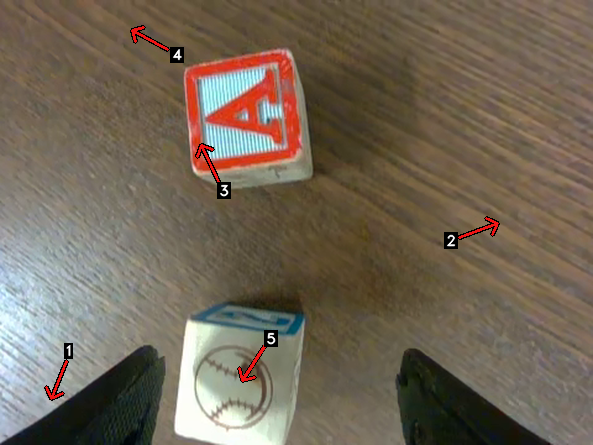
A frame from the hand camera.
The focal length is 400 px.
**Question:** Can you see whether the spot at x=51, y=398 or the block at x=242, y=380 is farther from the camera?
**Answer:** The spot at x=51, y=398

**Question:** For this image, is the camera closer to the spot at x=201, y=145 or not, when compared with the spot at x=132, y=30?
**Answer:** Yes

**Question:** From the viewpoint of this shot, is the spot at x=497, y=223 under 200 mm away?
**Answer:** Yes

